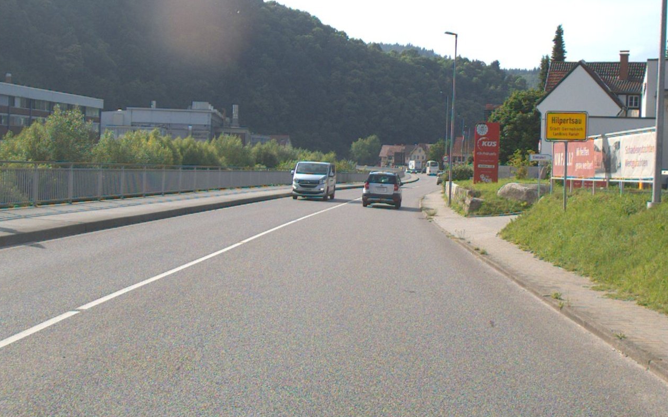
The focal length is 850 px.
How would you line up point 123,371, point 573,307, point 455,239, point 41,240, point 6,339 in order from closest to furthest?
point 123,371 < point 6,339 < point 573,307 < point 41,240 < point 455,239

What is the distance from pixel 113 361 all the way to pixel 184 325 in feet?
4.95

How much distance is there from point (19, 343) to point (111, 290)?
10.3 feet

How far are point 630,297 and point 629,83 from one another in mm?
63507

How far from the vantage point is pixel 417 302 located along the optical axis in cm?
993

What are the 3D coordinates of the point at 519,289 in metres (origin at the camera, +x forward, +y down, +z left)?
(11.40, 1.03, -2.48)

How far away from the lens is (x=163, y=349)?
6789mm

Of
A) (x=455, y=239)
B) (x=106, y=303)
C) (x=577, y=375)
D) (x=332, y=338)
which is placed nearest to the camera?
(x=577, y=375)

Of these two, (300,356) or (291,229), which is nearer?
(300,356)

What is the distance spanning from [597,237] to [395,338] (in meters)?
7.78

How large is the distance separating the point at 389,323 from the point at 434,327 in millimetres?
469

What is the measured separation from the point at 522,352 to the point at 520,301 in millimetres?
3074

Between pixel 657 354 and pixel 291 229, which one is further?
pixel 291 229

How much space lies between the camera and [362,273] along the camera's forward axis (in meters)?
12.6

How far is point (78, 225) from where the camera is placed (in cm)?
1909

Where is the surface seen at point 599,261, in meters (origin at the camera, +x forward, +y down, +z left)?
(13.19, 0.78, -4.11)

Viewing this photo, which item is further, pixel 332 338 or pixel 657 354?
pixel 332 338

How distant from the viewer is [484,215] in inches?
1161

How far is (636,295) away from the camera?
10551mm

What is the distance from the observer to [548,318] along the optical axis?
9.11 metres

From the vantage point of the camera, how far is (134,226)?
65.2 ft

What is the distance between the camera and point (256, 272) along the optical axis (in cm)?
1223

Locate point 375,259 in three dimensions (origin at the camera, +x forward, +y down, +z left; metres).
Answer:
(14.70, 0.83, -0.73)
